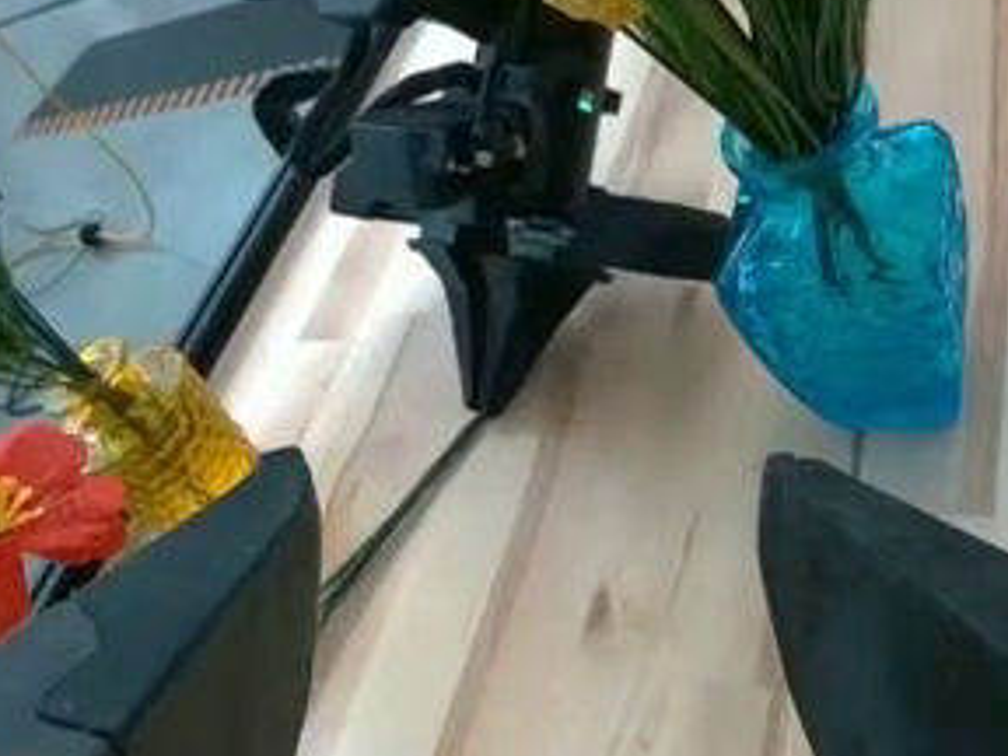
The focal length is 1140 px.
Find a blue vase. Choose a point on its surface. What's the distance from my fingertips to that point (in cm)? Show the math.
Where the fingertips would meet: at (545, 503), depth ≈ 11.0 cm
Blue vase: at (845, 243), depth ≈ 33.6 cm
Ahead = object depth - fingertip depth = 33.6 - 11.0 = 22.6 cm
Right of the fingertips ≈ 11.0 cm
Down from the fingertips ≈ -3.7 cm
Straight-line distance = √(ahead² + right² + down²) = √(22.6² + 11.0² + (-3.7)²) = 25.4 cm
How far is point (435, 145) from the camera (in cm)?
43.6
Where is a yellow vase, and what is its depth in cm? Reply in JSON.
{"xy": [176, 449], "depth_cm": 51.2}
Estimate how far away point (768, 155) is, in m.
0.33
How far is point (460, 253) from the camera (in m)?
0.49
